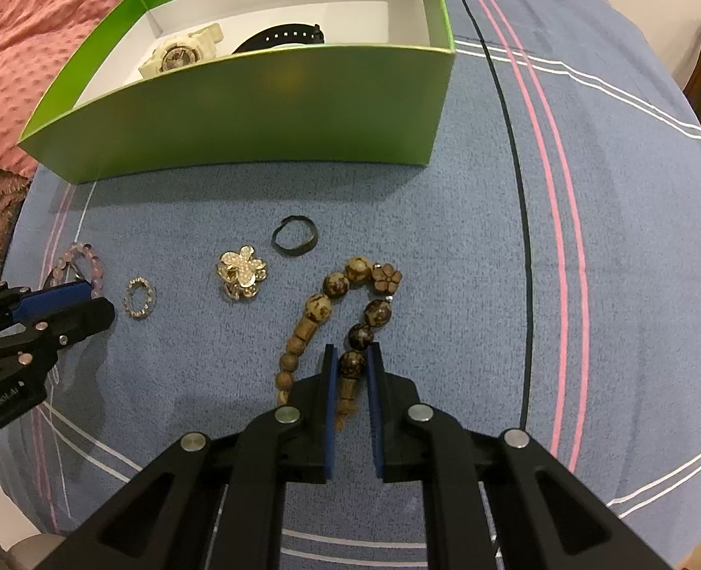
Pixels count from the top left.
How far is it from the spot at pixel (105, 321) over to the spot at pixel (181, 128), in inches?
4.3 in
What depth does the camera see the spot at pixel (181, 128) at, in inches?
4.9 in
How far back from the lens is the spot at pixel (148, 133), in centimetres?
12.4 cm
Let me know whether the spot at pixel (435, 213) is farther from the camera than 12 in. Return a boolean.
False
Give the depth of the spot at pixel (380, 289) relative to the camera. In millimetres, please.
130 mm
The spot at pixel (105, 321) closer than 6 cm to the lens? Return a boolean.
False
